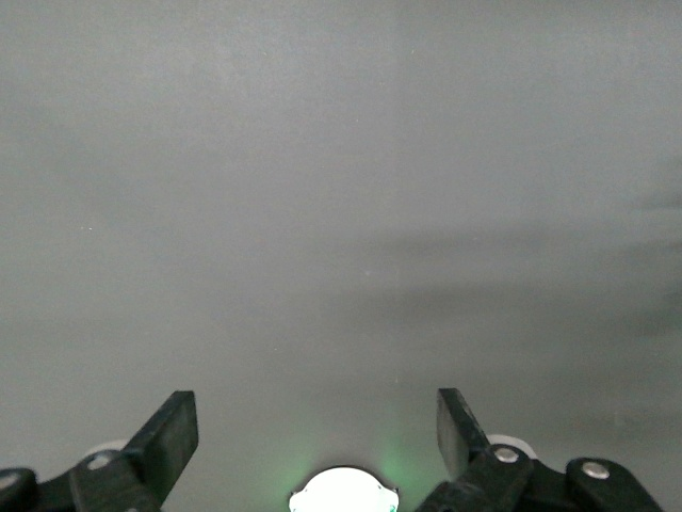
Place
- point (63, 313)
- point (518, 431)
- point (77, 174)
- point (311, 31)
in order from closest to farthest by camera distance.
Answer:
1. point (311, 31)
2. point (77, 174)
3. point (63, 313)
4. point (518, 431)

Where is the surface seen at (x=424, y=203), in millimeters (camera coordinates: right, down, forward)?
(109, -78, 563)

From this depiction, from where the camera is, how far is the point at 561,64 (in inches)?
20.13

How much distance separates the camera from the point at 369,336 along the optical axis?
62.4 centimetres

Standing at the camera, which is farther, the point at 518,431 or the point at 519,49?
the point at 518,431

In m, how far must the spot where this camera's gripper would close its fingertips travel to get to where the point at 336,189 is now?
0.423

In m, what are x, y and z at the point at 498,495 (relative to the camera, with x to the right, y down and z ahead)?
(0.033, 0.051, 0.088)

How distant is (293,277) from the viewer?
595mm

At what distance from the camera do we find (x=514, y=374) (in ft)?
2.116

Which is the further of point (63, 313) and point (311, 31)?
point (63, 313)

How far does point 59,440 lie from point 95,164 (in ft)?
1.531

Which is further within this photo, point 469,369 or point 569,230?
point 469,369

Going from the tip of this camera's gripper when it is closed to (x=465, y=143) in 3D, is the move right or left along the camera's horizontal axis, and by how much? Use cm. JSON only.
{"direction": "right", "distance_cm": 16.9}

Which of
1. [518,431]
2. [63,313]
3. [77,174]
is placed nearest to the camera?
[77,174]

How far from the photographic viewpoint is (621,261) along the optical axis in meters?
0.591

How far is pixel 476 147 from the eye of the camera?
0.541m

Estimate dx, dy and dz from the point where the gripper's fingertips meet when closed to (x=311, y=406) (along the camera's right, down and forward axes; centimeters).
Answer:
(-4.2, 17.2, 49.8)

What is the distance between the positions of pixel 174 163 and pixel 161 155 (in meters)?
0.019

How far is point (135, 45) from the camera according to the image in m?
0.502

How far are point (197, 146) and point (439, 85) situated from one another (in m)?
0.321

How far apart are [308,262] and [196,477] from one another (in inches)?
17.20

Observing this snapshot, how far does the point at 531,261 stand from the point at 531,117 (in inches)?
7.76

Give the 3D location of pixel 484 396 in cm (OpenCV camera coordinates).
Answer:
(22.3, 21.6, 65.6)

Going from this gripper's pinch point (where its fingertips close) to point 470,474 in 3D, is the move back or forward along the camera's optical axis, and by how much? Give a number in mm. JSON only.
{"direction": "back", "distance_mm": 66}

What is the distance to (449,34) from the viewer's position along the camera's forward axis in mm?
500

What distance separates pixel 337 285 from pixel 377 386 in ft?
0.597

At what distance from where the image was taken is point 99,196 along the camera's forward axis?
558mm
